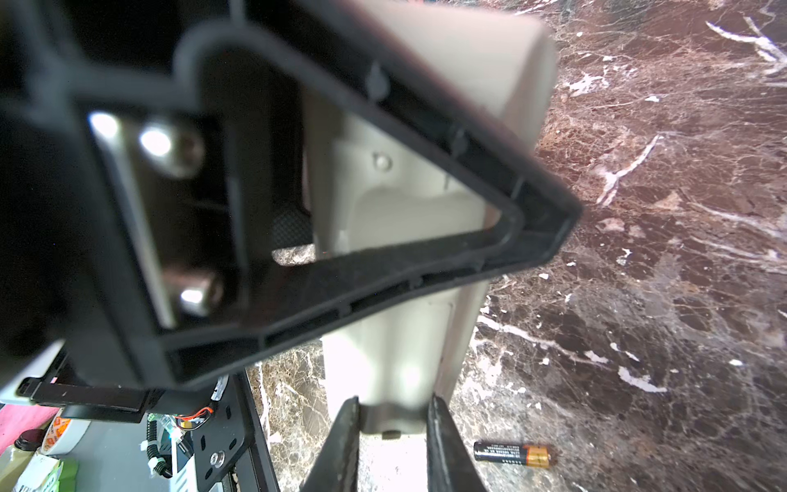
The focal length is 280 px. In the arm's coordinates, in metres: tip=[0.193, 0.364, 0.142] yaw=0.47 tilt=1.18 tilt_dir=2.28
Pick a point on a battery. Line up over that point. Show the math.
Battery: pixel (526, 455)
Where the gripper would land: (387, 413)
Error right in the image ≈ 0.027 m
Error up in the image ≈ -0.007 m
Image right, in the arm's axes = (cos(yaw), sin(yaw)) = (cos(0.47), sin(0.47)) = (0.892, 0.453)
Image up, in the arm's axes = (-sin(yaw), cos(yaw)) = (-0.453, 0.892)
Move = error right × image right + error up × image up = 0.027 × (0.892, 0.453) + (-0.007) × (-0.453, 0.892) = (0.027, 0.006) m
Goal = tip + move = (0.193, 0.364) + (0.027, 0.006) = (0.220, 0.370) m
Distance to move = √(0.027² + 0.006²) = 0.028 m
Lined up before the move (within 0.02 m)? 0.028 ≥ 0.02, so no
